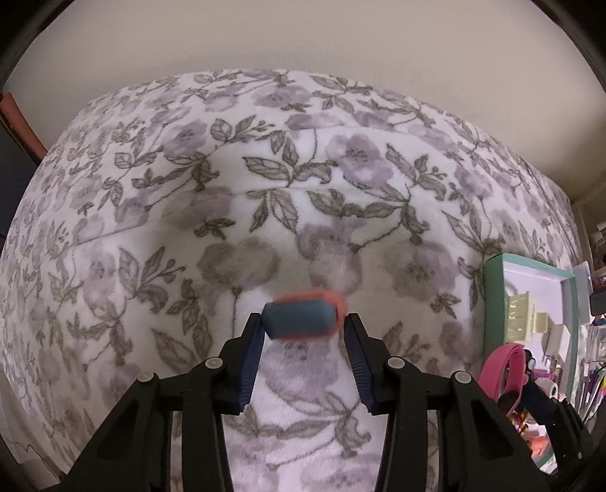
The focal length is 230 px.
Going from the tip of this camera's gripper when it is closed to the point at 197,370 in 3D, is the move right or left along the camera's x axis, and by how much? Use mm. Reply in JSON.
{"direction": "left", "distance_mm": 38}

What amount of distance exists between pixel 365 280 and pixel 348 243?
3.4 centimetres

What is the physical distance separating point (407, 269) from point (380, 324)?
0.05 metres

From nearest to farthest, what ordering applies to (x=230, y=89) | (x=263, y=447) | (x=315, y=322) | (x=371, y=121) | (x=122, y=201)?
(x=315, y=322)
(x=263, y=447)
(x=122, y=201)
(x=371, y=121)
(x=230, y=89)

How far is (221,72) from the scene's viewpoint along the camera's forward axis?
0.29 metres

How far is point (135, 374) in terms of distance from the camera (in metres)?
0.15

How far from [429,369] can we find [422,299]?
62mm

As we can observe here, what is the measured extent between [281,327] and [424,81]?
1.304 ft

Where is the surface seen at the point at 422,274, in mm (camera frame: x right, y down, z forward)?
(107, 13, 186)

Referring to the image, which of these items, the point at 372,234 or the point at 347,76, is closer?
the point at 372,234

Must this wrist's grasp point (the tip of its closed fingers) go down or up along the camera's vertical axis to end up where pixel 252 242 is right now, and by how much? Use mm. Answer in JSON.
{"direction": "up", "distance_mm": 50}

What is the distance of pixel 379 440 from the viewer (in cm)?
14.0

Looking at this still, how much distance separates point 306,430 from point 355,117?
33.2 cm

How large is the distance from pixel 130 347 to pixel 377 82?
46.5cm

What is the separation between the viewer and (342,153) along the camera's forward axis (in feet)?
0.73

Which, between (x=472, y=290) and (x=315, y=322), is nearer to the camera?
(x=315, y=322)

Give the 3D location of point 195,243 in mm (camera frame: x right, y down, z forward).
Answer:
(-93, -14, 188)

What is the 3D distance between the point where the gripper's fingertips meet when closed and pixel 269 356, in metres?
0.06

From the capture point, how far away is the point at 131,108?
0.877ft

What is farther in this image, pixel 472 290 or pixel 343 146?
pixel 343 146

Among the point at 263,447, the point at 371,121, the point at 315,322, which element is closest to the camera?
the point at 315,322

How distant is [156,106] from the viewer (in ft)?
0.86

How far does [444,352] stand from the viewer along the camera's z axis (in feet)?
0.54

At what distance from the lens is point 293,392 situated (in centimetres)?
15.4

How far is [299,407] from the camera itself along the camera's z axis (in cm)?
15.0

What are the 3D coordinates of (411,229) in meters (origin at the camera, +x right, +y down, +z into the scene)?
(0.102, -0.029, 0.199)

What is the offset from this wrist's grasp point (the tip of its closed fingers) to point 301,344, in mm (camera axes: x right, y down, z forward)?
(0, 29, 36)
